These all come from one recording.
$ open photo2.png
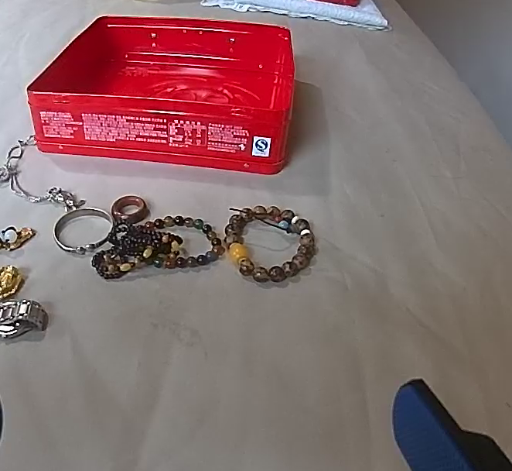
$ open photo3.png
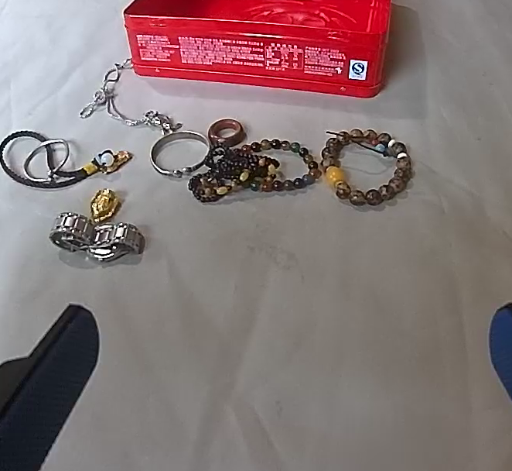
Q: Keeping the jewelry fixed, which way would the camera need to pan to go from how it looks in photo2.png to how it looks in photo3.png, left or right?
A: Left
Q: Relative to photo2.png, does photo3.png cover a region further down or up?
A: Down
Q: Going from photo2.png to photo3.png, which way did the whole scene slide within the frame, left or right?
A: Right
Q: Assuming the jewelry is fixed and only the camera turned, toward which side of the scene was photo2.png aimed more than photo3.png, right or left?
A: Right
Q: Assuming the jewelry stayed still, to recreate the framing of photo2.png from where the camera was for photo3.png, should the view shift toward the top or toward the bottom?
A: Toward the top
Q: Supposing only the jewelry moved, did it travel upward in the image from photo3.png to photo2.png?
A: No
